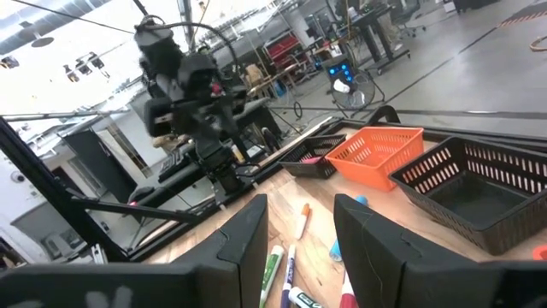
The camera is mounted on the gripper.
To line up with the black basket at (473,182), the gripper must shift right.
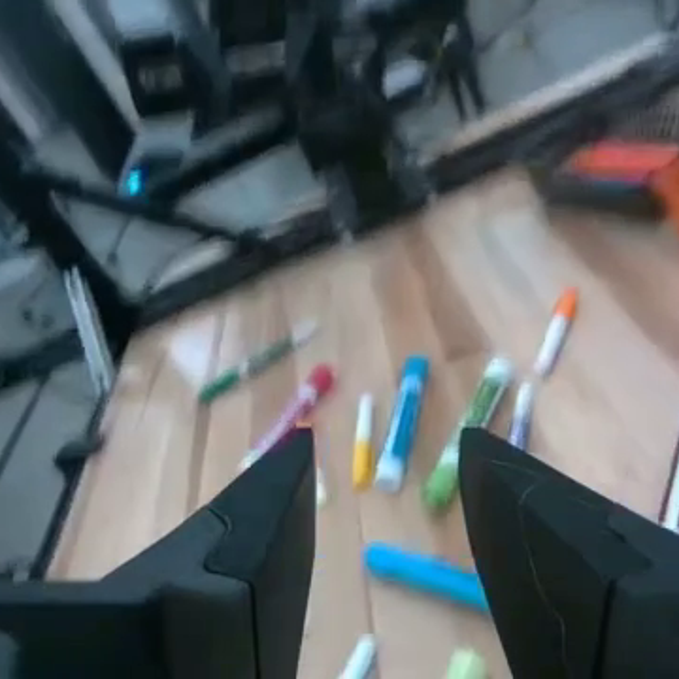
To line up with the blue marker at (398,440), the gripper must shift right.
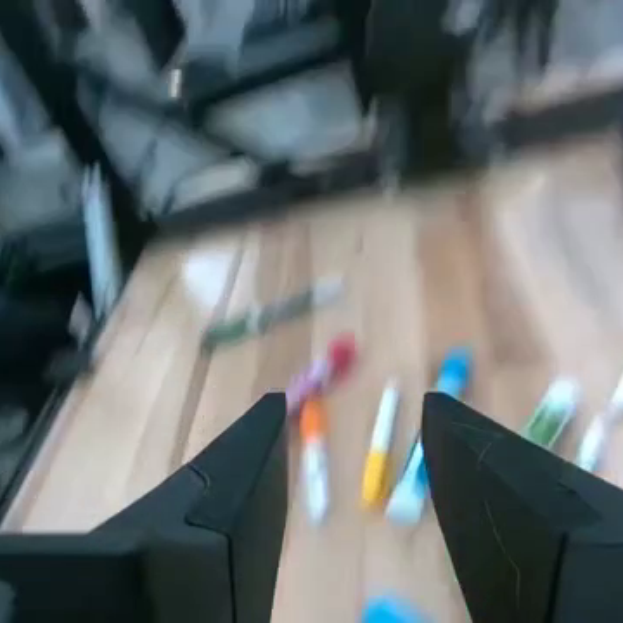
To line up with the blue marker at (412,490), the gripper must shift right.
